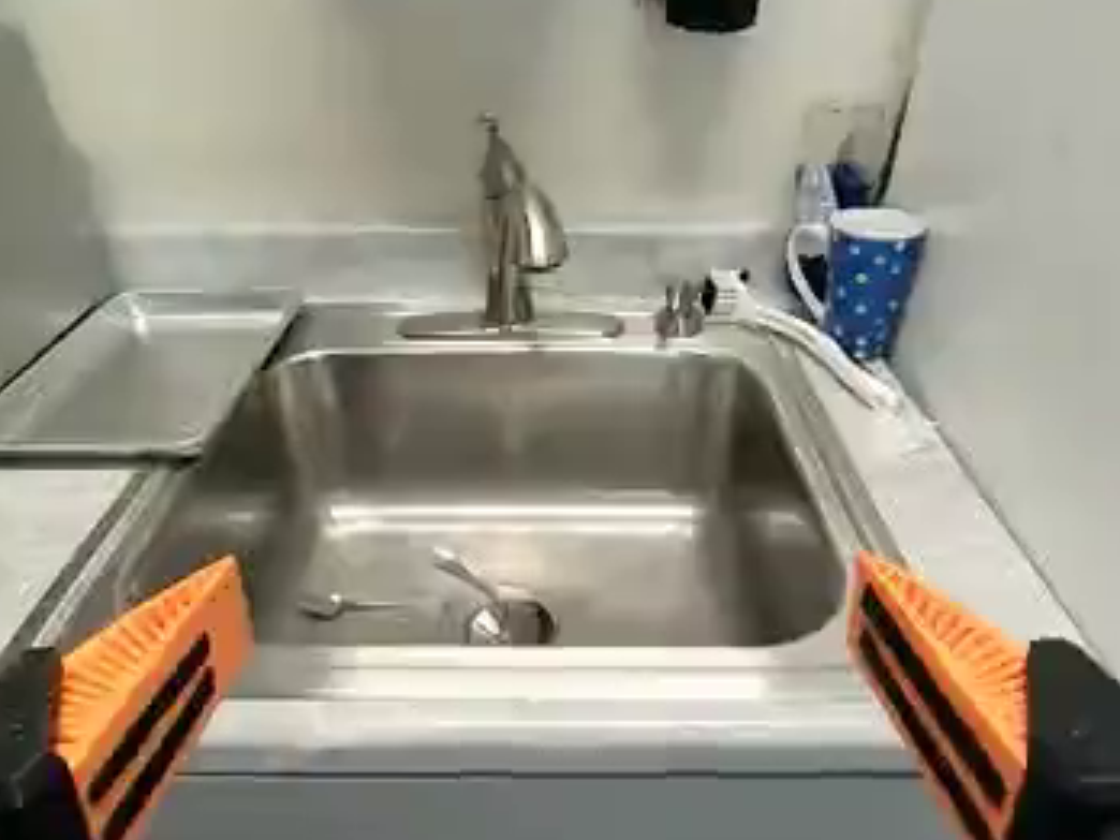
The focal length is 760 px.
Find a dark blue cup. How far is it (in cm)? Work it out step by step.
Position in the image: (873, 242)
Edges: (833, 281), (913, 287)
Apparent size = sqrt((913 - 833)^2 + (287 - 281)^2) = 80 px
Actual size ≈ 7.3 cm
Distance = focal length * actual size / apparent size = 760 * 7.3 / 80 = 69.3 cm
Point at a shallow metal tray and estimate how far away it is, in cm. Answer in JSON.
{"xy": [143, 378], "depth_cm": 75.8}
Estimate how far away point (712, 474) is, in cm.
80.7
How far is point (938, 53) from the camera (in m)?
0.684
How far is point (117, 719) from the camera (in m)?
0.127
